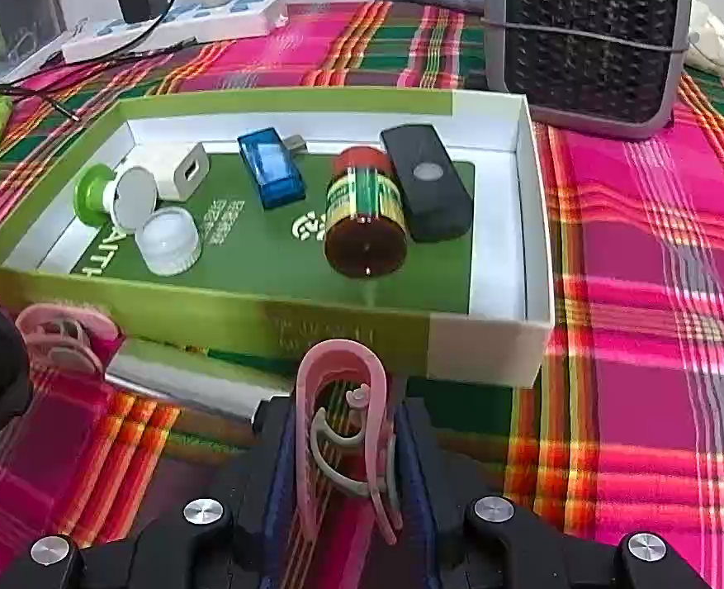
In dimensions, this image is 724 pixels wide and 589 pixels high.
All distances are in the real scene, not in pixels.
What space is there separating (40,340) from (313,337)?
0.368 ft

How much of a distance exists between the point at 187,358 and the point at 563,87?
9.16 inches

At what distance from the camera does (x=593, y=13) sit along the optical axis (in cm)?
21.2

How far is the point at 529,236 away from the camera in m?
0.199

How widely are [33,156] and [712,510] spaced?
44.3cm

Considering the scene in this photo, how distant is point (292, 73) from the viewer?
1.124ft

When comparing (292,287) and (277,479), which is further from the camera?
(292,287)

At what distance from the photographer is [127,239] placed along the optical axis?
0.233 m

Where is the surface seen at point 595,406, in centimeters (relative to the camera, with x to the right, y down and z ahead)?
(8.0, 3.8, 15.7)

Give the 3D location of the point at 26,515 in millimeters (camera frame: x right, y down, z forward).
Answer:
(-119, 80, 140)

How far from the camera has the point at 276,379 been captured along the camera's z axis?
0.169 m

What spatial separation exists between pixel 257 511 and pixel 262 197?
18.1cm

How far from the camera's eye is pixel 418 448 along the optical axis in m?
0.095

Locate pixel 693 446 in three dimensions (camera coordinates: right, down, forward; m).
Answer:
(0.114, 0.052, 0.142)

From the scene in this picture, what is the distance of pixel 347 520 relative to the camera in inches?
5.54

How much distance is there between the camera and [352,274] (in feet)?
0.657

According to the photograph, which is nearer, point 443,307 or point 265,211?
point 443,307

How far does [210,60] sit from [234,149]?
0.574 ft

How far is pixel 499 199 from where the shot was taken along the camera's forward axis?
23.0 centimetres

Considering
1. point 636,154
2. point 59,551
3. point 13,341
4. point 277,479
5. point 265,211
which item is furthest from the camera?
point 636,154

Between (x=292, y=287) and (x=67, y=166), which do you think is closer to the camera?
(x=292, y=287)

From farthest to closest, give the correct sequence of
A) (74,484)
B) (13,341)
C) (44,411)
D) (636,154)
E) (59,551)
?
(636,154) > (44,411) > (74,484) > (13,341) > (59,551)

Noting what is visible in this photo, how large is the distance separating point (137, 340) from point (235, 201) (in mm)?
94
